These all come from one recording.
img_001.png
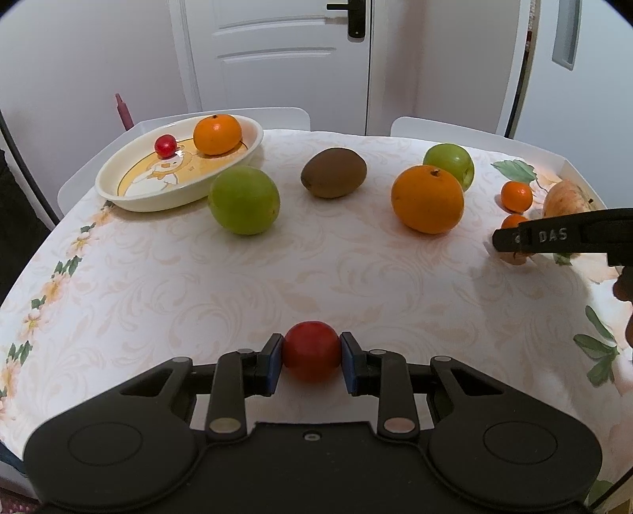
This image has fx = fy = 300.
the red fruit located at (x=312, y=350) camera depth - 135 mm
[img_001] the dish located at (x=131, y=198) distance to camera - 220 mm
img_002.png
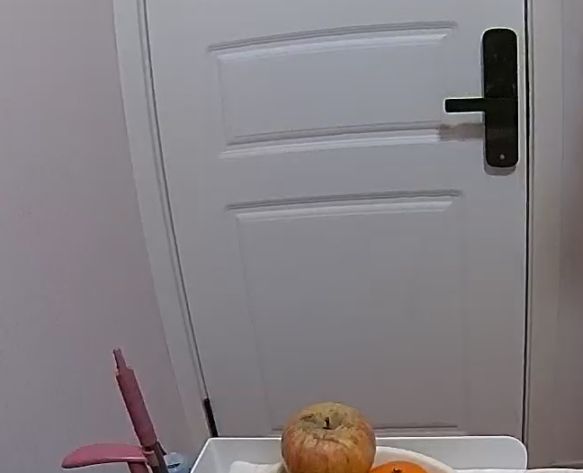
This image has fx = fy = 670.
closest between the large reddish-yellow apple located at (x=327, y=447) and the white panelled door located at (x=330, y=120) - the large reddish-yellow apple
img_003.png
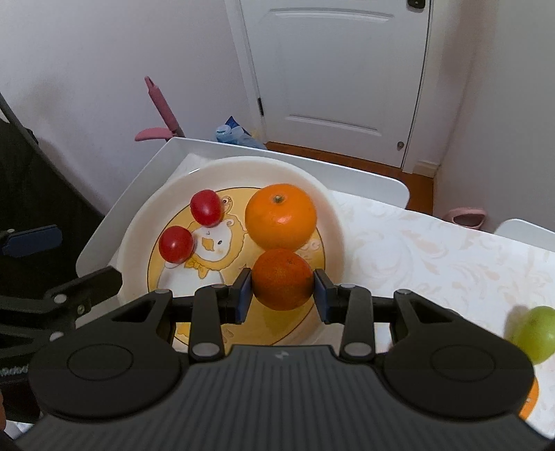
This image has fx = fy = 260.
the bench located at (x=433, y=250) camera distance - 202 mm
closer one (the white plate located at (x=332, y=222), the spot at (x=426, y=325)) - the spot at (x=426, y=325)
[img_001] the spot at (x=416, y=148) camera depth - 327 mm
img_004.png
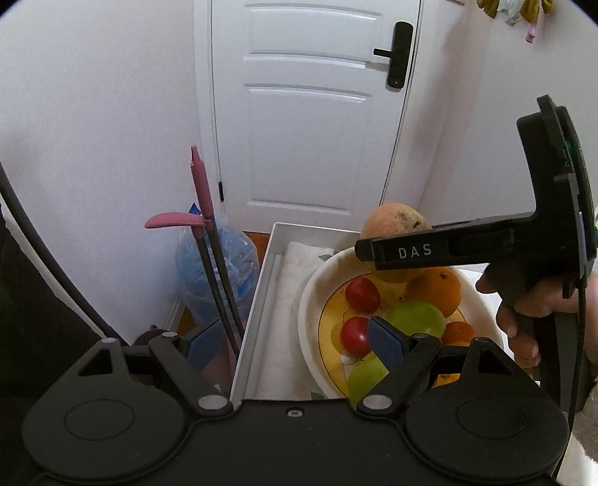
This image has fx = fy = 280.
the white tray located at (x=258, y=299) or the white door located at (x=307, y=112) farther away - the white door
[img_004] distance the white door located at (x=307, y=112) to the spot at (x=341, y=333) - 989 mm
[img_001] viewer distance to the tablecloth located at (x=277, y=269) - 207 mm
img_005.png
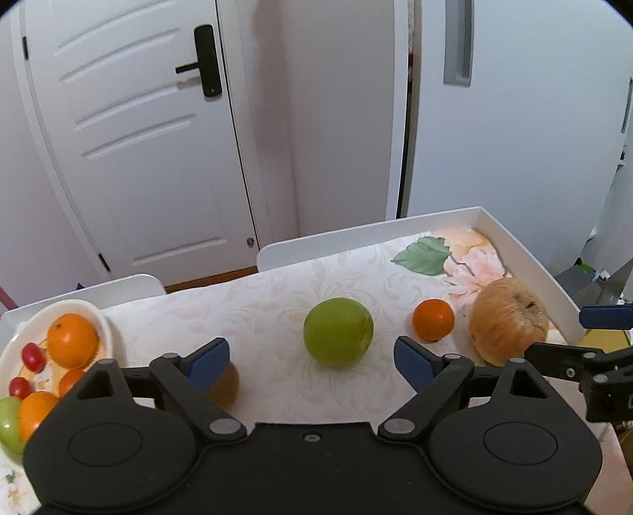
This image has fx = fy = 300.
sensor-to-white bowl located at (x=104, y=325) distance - 222 mm
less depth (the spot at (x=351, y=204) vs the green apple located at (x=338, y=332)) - the green apple located at (x=338, y=332)
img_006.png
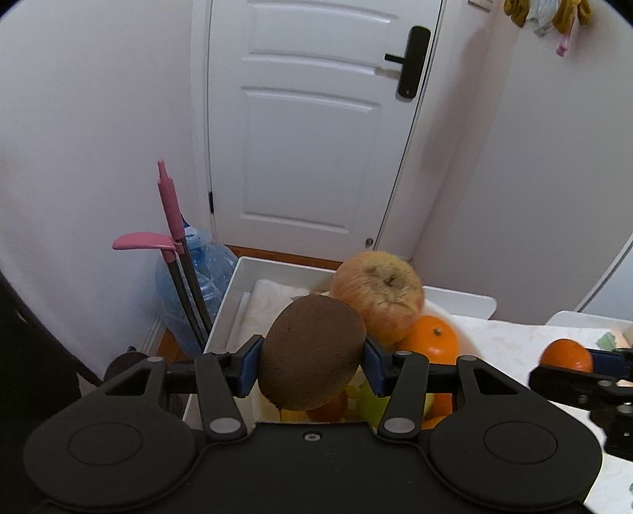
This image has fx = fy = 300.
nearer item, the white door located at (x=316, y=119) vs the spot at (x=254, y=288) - the spot at (x=254, y=288)
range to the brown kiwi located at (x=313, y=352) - 125 mm
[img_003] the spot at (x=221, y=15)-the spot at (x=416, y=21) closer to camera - the spot at (x=416, y=21)
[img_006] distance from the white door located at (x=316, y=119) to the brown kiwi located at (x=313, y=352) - 1005 mm
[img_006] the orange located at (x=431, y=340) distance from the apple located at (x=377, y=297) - 66 mm
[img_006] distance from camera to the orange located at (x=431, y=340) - 212 mm
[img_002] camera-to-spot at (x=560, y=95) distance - 1204 mm
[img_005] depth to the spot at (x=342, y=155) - 502 mm
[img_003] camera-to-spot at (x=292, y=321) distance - 181 mm
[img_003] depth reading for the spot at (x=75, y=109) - 474 mm
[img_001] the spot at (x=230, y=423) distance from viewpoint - 61 mm
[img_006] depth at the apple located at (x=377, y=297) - 188 mm
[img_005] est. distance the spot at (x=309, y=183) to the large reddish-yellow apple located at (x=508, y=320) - 766 mm
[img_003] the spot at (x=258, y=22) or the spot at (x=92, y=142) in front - the spot at (x=92, y=142)
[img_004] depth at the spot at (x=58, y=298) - 356 mm
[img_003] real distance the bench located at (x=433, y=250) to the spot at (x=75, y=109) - 787 mm
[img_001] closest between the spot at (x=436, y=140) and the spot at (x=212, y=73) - the spot at (x=436, y=140)
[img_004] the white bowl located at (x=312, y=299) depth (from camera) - 238 mm
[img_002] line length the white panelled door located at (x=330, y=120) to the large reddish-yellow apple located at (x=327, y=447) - 956 mm
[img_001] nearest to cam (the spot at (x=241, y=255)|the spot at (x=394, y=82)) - the spot at (x=241, y=255)
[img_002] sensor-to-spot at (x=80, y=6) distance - 1210 mm
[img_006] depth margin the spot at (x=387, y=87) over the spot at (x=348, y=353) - 704 mm
